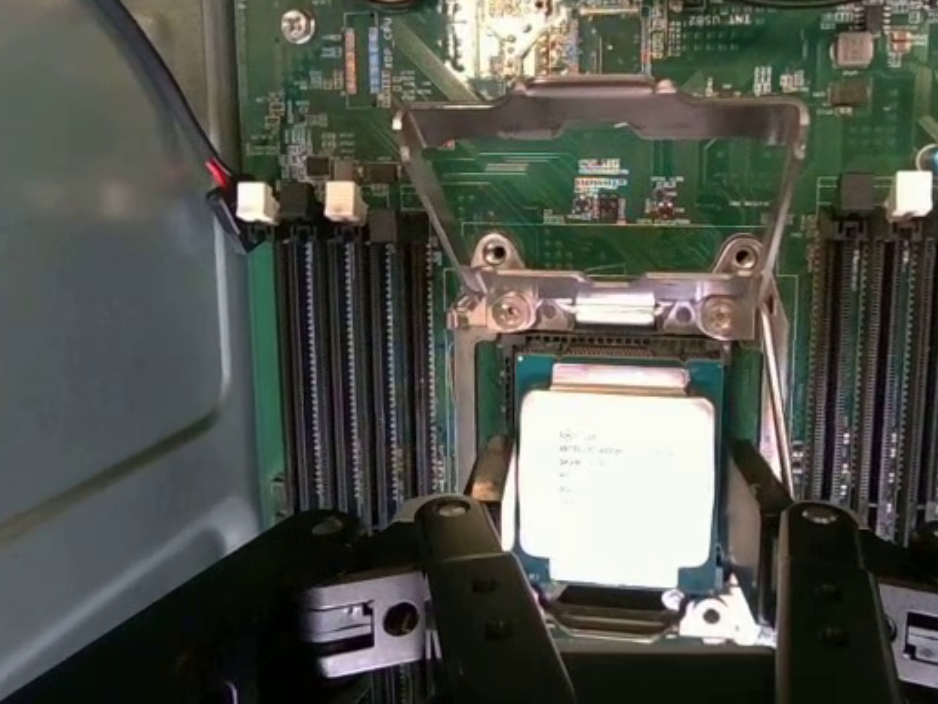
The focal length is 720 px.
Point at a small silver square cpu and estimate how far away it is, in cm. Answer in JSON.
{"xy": [617, 477], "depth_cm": 14.6}
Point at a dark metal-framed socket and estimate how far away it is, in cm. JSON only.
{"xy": [606, 310], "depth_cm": 15.8}
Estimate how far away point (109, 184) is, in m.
0.136
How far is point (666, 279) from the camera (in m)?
0.156
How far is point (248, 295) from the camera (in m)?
0.173
